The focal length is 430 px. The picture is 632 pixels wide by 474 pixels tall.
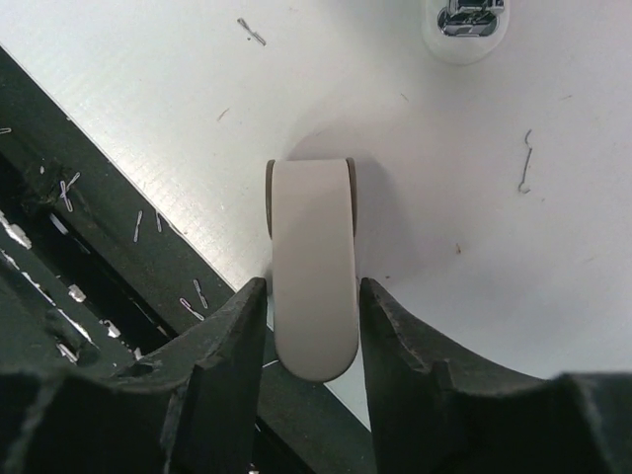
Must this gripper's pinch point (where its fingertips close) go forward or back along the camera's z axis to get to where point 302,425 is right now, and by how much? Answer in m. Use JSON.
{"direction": "forward", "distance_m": 0.020}

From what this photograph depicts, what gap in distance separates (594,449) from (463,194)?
12.6cm

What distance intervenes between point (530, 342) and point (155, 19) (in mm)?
175

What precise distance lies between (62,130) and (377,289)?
130 mm

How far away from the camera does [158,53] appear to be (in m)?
0.146

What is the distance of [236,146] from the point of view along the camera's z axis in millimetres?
148

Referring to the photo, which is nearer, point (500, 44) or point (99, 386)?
point (99, 386)

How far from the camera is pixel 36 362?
6.06 inches

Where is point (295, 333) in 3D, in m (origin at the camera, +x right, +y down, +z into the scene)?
(-0.005, 0.025, 0.109)

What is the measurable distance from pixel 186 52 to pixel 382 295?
0.345 feet

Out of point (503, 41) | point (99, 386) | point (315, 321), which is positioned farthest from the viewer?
point (503, 41)

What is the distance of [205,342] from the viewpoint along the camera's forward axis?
89mm

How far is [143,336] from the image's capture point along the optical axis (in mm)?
159

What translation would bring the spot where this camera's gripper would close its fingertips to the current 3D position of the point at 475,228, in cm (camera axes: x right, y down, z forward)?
(5.8, -2.0, 0.0)

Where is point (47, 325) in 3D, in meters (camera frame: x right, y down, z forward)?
(-0.097, 0.032, 0.153)

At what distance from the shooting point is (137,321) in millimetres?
161

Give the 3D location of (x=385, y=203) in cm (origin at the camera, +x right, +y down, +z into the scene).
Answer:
(2.5, -1.2, 14.9)

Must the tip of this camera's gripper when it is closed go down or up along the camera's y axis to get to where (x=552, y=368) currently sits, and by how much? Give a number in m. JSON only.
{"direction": "down", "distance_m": 0.031}

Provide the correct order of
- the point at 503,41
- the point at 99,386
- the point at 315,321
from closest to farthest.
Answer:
the point at 99,386 → the point at 315,321 → the point at 503,41

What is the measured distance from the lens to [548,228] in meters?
0.149

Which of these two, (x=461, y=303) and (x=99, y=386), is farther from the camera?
(x=461, y=303)

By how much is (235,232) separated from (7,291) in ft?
0.280

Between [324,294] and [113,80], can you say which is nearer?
[324,294]

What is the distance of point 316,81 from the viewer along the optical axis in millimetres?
146

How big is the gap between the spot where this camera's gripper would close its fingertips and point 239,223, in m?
0.034

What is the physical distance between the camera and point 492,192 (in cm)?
14.8
